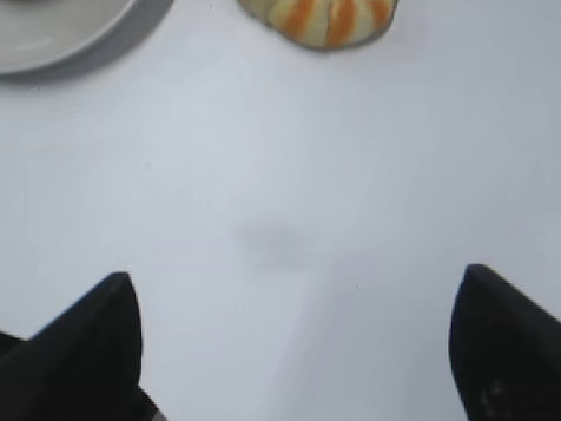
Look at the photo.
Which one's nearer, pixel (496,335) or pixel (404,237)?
pixel (496,335)
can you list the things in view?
a plate or dish, a striped orange and cream object, a white surface, black gripper fingers
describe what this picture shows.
two black gripper fingers are over a mostly bare white surface, with part of a pale dish and a cream object with orange stripes at the top edge.
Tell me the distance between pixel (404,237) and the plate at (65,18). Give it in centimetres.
23.1
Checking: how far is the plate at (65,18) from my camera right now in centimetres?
33.3
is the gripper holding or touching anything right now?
no, it looks empty
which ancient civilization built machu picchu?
the inca
